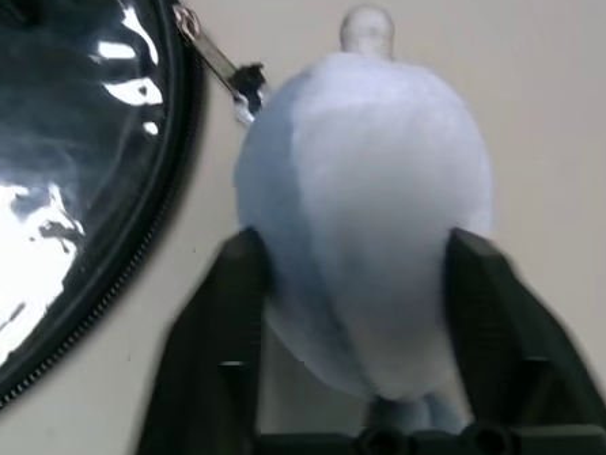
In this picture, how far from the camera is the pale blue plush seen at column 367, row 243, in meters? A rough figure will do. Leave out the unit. 0.12
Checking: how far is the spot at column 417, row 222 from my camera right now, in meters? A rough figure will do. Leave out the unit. 0.12
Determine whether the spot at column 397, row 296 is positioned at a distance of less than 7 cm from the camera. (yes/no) No.
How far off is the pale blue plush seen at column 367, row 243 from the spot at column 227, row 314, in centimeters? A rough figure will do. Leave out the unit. 4
